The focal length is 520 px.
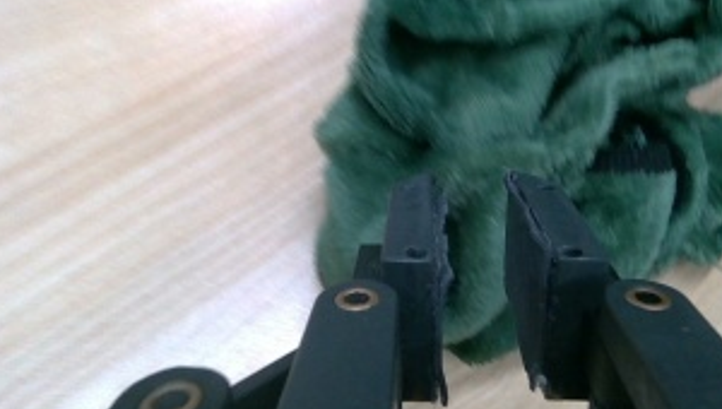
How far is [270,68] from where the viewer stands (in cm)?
21.2

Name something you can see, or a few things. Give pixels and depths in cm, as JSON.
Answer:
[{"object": "cloth", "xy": [535, 80], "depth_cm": 14.3}]

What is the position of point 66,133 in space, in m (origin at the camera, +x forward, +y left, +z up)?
(0.195, 0.103, 0.025)

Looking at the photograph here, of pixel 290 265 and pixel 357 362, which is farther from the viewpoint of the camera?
pixel 290 265

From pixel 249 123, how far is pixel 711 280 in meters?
0.182

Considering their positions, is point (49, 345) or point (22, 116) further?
point (22, 116)

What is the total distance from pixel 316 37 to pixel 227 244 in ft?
0.316

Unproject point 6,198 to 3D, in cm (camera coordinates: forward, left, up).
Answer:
(18.3, 11.5, 0.2)

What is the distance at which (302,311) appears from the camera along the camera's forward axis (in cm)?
17.1

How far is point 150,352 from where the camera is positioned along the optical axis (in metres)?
0.164

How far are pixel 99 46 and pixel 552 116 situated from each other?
17.3 cm

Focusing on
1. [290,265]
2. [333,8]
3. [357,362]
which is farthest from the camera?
[333,8]

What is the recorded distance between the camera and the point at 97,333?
0.166 metres

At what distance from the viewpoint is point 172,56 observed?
0.695 feet

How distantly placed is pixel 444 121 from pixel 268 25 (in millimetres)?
112

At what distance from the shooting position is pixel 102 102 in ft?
0.659

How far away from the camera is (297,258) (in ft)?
0.585

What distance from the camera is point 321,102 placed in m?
0.206
